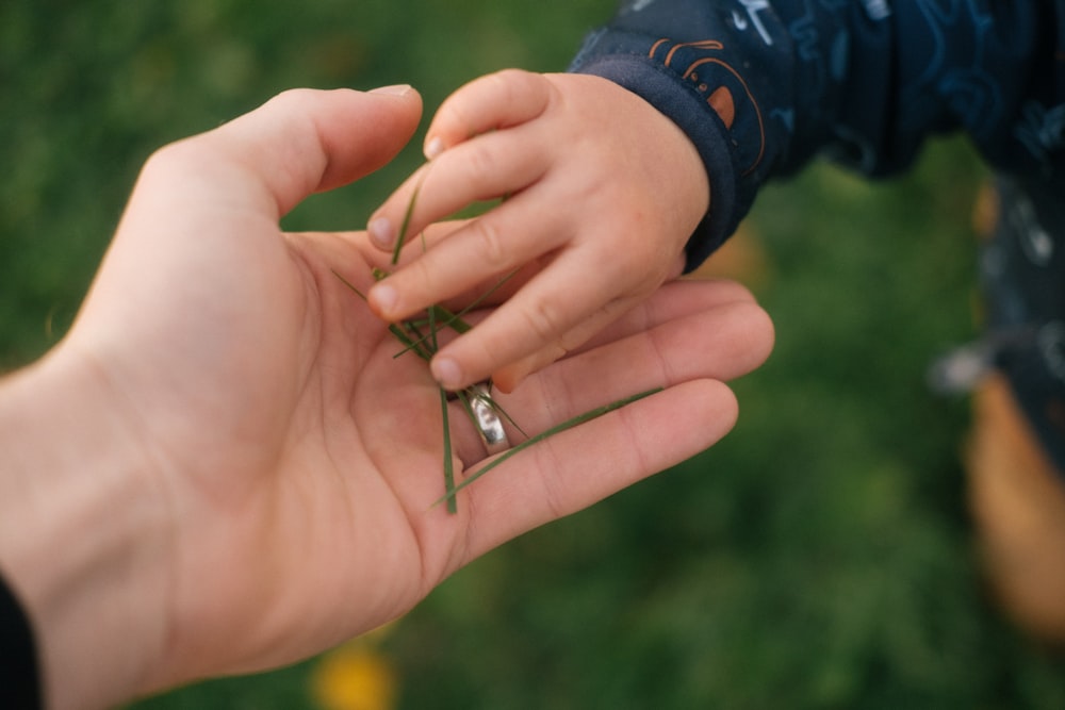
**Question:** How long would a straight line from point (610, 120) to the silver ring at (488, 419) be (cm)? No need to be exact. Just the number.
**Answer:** 8

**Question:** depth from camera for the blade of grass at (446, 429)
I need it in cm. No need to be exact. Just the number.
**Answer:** 31

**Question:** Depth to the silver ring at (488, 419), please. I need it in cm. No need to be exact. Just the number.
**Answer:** 33

